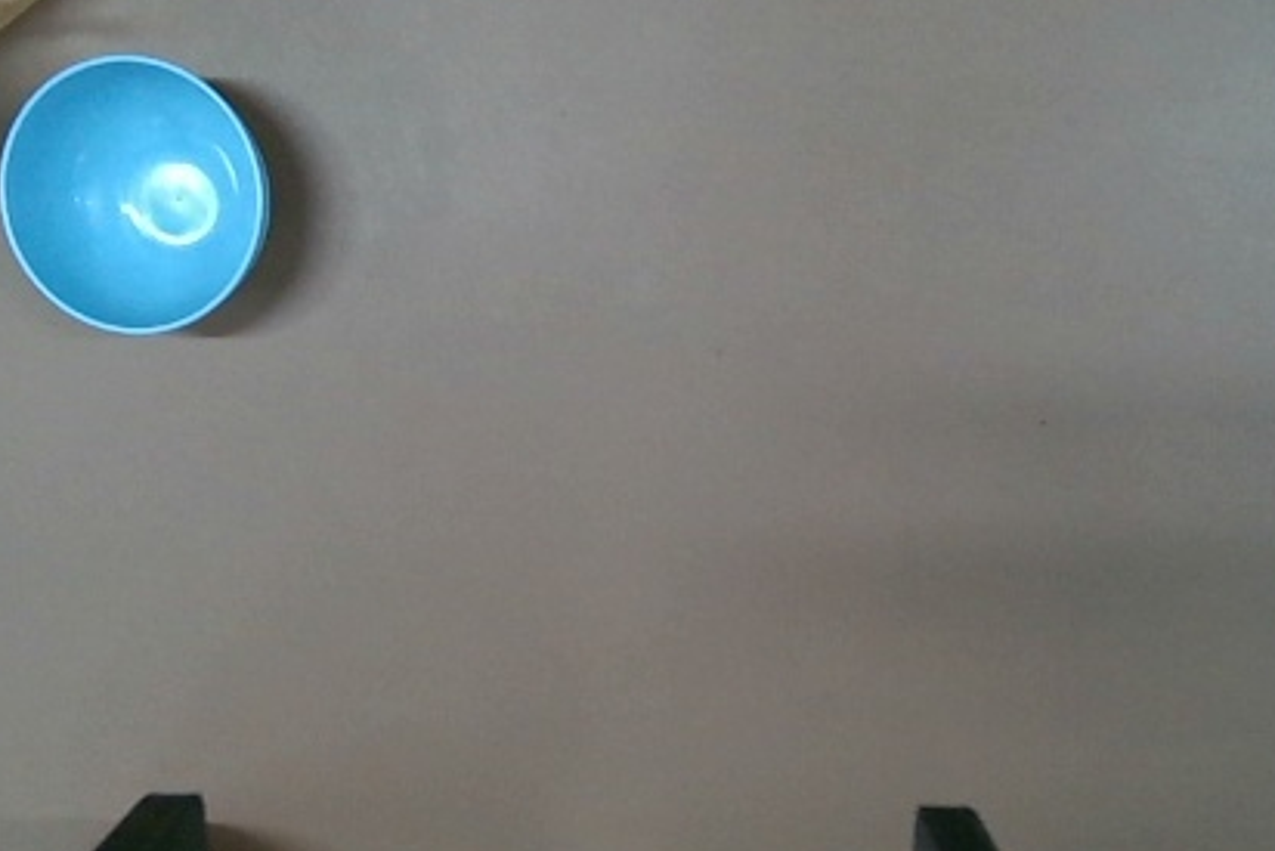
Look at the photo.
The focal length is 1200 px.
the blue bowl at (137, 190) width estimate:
13.3 cm
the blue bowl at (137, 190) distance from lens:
62.0 cm
